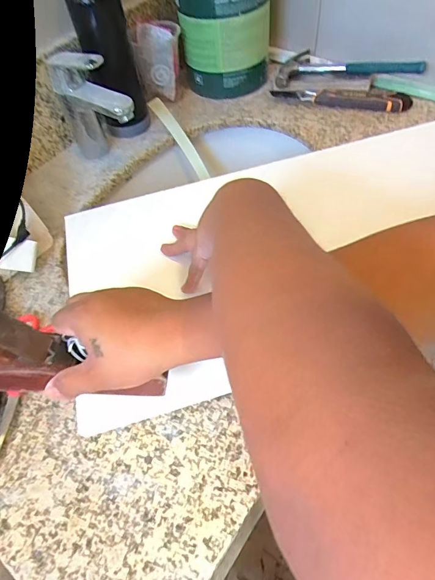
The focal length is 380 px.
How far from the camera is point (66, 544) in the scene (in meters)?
0.332

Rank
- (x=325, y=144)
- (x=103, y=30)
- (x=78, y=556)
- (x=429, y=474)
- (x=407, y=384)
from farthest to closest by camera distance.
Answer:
(x=325, y=144) → (x=103, y=30) → (x=78, y=556) → (x=407, y=384) → (x=429, y=474)

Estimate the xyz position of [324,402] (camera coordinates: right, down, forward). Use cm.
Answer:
(3.2, 3.4, 11.3)

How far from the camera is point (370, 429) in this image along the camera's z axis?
0.333ft

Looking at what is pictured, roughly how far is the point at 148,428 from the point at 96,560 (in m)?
0.114

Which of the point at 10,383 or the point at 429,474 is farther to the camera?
the point at 10,383

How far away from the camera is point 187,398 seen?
1.222ft

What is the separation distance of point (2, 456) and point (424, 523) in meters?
0.415

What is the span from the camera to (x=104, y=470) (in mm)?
365

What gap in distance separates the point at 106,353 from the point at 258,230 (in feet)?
0.488

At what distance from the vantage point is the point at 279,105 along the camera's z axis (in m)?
0.704

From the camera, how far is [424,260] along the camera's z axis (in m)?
0.260

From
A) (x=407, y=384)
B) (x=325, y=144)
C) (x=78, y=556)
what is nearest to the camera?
(x=407, y=384)

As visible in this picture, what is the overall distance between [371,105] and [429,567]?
743 millimetres

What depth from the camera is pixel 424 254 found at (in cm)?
26.1

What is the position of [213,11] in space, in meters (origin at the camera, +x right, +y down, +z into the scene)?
(-0.007, -0.466, 0.632)

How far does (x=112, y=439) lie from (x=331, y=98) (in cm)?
66.5

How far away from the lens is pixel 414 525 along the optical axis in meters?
0.083

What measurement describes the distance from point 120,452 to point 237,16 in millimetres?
701

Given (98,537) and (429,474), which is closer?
(429,474)

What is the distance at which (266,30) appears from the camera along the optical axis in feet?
2.333

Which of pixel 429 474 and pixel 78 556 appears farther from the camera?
pixel 78 556

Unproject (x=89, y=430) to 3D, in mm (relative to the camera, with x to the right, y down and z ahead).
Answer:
(-123, 136, 364)
